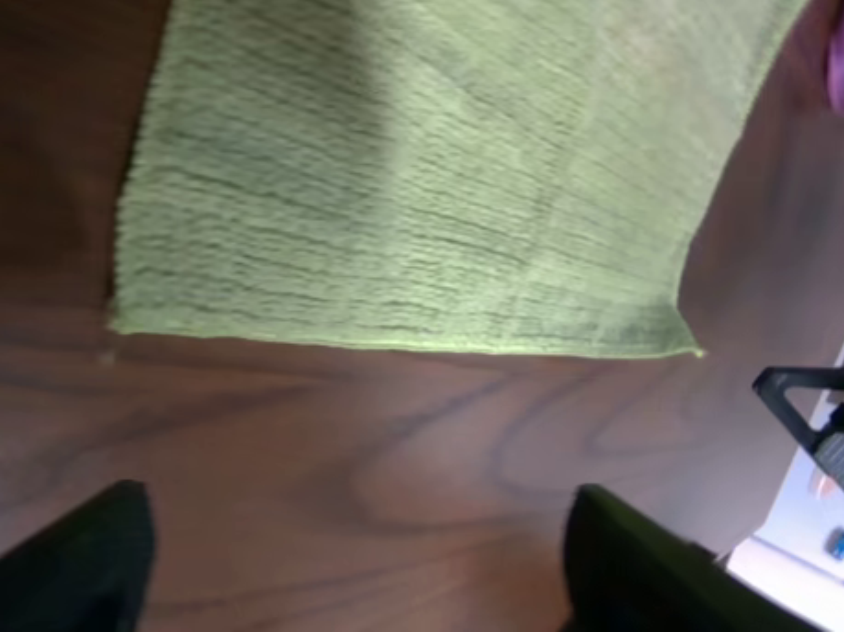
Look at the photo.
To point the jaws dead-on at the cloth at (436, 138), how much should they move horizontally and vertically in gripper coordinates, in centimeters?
Move the gripper 2.6 cm right and 3.7 cm up.
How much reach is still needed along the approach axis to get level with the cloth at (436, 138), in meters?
Looks like 0.114 m.
